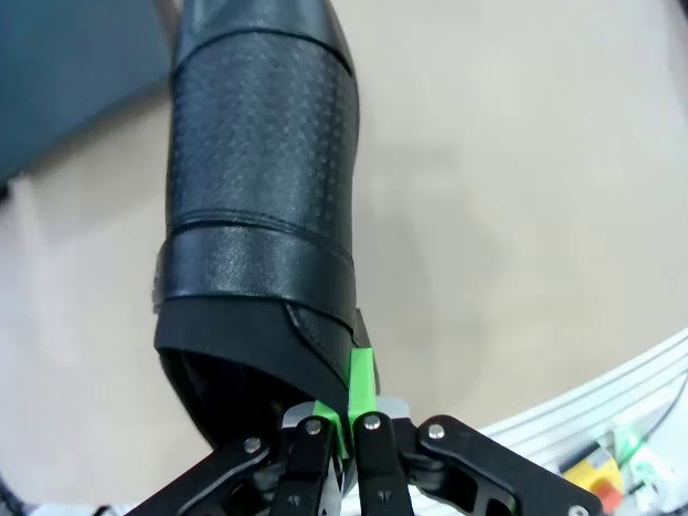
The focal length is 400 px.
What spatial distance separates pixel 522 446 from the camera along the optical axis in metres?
0.476

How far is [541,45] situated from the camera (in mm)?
281

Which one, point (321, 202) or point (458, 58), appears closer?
point (321, 202)

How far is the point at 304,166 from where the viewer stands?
10.9 centimetres

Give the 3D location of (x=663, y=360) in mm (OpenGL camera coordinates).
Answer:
(478, -152, -453)

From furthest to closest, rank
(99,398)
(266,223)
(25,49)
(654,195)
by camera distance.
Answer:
1. (99,398)
2. (654,195)
3. (25,49)
4. (266,223)

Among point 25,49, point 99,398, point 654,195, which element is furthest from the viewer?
point 99,398

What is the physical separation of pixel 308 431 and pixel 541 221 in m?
0.278

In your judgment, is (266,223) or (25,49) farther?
(25,49)

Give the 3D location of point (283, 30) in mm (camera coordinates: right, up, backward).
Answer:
(-18, 69, -108)

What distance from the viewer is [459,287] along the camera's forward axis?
315mm

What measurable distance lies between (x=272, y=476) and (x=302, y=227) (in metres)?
0.068

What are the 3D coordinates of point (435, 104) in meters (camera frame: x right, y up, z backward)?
(0.071, 0.120, -0.293)

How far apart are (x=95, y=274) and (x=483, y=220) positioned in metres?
0.344

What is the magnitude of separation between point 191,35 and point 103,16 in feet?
0.618

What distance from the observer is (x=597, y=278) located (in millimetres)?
310

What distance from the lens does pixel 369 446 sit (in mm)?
94

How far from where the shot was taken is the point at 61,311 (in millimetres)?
330

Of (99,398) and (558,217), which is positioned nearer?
(558,217)

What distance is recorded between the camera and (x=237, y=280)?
3.88 inches

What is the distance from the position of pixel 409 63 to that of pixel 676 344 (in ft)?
1.823

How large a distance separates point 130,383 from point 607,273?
457mm

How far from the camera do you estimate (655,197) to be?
29.7 cm
